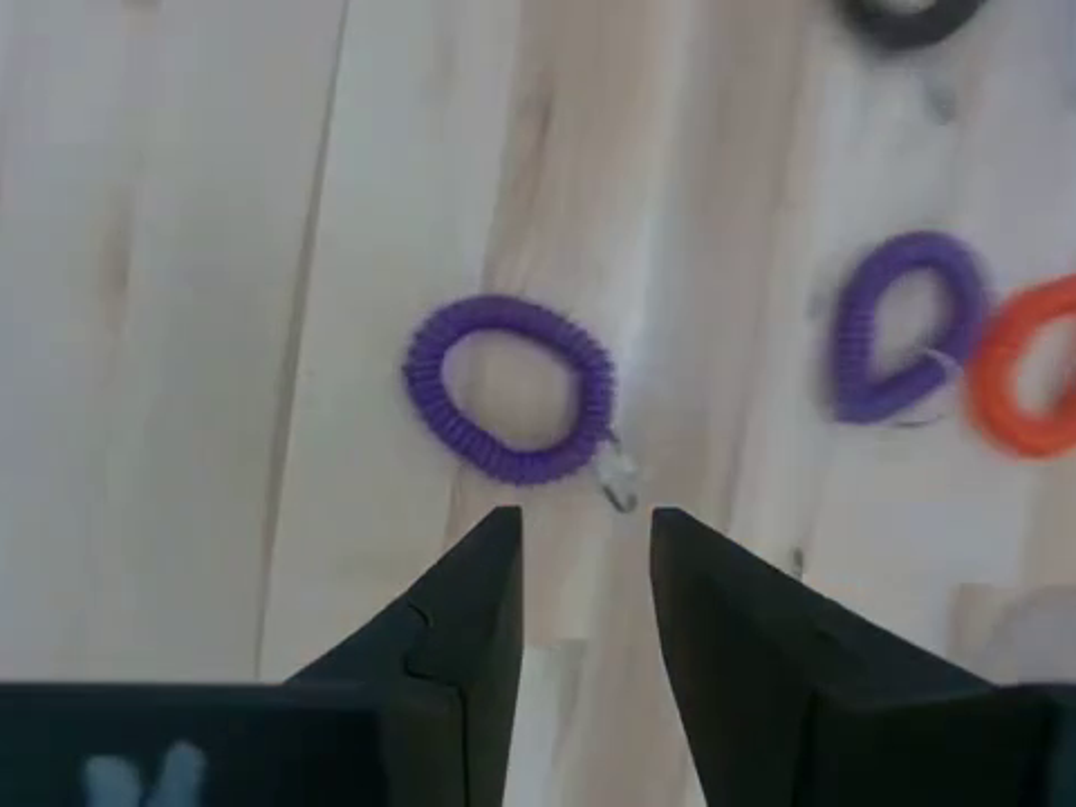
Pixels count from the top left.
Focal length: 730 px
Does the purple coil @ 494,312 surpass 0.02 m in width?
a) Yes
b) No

a

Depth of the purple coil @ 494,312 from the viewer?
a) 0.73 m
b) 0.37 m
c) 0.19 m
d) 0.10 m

c

